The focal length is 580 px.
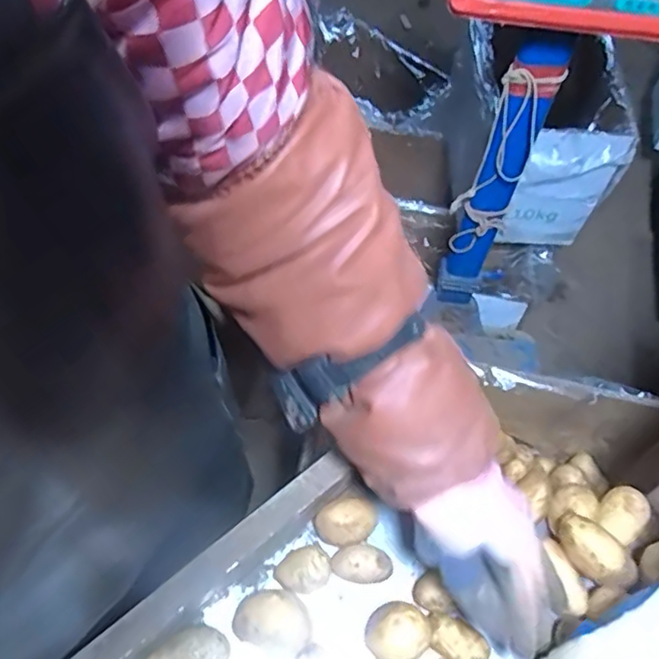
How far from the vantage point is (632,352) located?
5.063ft

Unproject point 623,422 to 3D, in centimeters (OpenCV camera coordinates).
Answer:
(34.8, 11.0, 69.1)

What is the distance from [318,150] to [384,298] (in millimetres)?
96

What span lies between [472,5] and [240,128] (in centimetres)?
42.0

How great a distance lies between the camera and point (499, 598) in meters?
0.390

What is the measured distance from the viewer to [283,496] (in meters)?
0.473

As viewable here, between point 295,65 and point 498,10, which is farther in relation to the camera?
point 498,10

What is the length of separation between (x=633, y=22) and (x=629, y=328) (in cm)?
115.2

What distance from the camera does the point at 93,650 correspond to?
0.393 m

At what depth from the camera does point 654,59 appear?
2.212m

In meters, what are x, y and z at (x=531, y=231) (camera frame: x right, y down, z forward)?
(0.425, -0.206, 1.230)

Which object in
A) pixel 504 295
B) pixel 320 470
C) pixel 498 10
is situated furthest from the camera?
pixel 504 295

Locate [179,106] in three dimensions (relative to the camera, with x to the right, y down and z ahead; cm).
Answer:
(-6.1, -9.1, 23.8)

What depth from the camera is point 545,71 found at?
0.696 metres

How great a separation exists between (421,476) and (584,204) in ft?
3.155

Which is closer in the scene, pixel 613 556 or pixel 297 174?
pixel 297 174

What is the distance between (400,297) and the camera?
1.178 feet

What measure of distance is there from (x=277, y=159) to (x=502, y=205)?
638mm

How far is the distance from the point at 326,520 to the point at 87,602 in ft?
0.600

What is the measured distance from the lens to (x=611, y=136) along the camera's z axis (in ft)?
3.363

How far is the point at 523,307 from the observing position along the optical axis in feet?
3.790

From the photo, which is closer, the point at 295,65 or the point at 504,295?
the point at 295,65

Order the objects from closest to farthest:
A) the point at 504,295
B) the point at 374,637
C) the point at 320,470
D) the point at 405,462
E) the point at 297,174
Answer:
the point at 297,174
the point at 405,462
the point at 374,637
the point at 320,470
the point at 504,295
